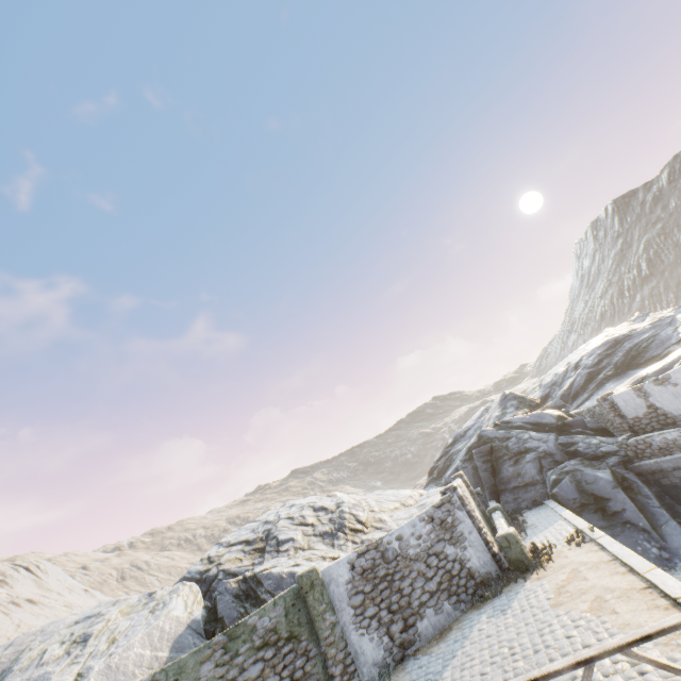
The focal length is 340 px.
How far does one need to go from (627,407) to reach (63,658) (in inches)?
967

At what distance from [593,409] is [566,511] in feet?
25.2

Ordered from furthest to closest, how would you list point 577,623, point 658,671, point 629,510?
point 629,510
point 577,623
point 658,671

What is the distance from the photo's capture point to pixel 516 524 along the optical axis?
16.3m

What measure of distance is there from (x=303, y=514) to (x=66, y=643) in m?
11.5

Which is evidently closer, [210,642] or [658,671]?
[658,671]

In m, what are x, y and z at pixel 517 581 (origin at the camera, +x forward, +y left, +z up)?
(10.78, -5.61, -7.63)

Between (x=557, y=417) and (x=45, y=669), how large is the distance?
25.0 meters

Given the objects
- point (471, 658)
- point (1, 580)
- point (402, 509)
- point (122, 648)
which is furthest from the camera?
point (1, 580)

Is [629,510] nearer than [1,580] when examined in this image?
Yes

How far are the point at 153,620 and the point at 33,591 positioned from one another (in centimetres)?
6121

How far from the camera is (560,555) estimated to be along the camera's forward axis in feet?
35.9

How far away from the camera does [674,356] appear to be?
20.7 metres

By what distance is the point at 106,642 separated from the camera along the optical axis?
10945mm

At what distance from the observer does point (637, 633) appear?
4324 mm

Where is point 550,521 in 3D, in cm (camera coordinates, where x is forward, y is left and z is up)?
(1459, -900, -777)

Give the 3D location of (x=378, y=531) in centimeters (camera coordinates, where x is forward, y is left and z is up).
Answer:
(1739, -193, -976)

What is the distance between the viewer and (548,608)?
8.47 meters

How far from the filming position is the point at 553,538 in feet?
41.3

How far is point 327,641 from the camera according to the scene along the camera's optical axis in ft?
31.2

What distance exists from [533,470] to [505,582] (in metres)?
9.16

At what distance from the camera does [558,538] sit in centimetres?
1238

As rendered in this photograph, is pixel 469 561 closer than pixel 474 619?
No
